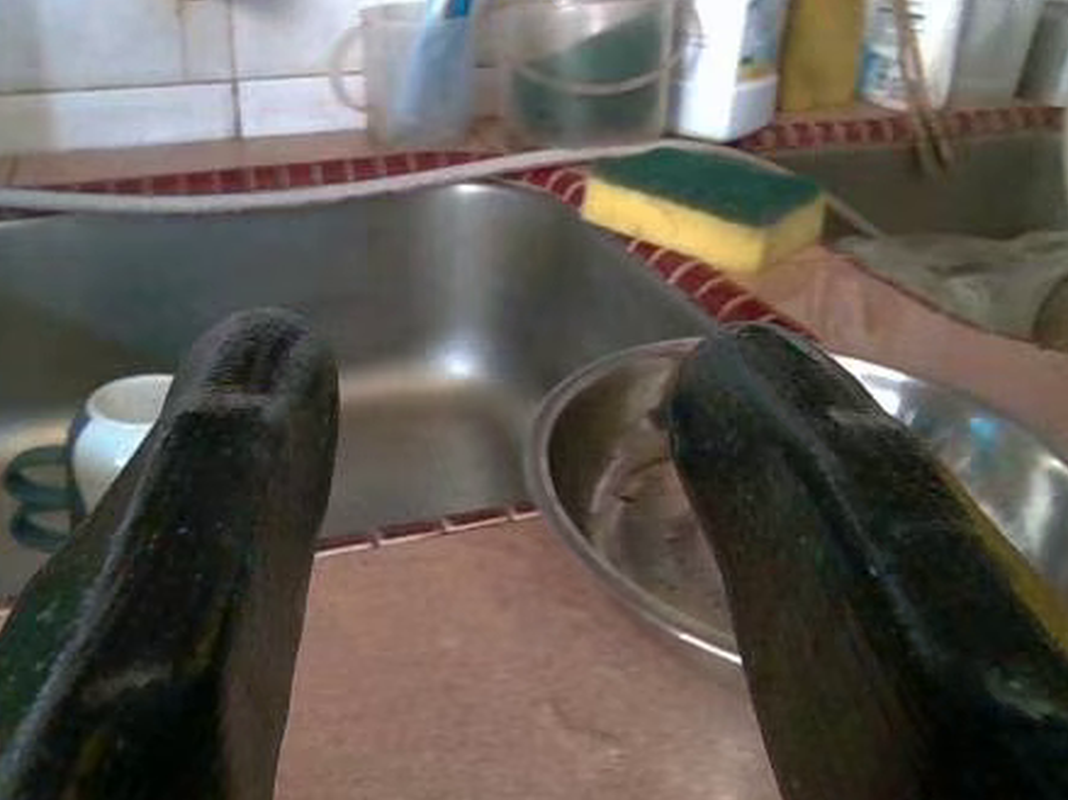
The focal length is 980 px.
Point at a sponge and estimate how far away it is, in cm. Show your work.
Location: (721, 210)
Opposite edges: (593, 174), (815, 238)
Size in the image = sqrt((815 - 593)^2 + (238 - 174)^2) = 231 px
Actual size ≈ 11.0 cm
Distance from the camera = focal length * actual size / size in the image = 980 * 11.0 / 231 = 46.7 cm
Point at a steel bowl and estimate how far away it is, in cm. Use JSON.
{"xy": [597, 460], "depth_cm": 28.0}
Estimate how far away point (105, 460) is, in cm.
44.1
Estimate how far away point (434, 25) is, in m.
0.573
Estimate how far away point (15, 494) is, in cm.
46.4
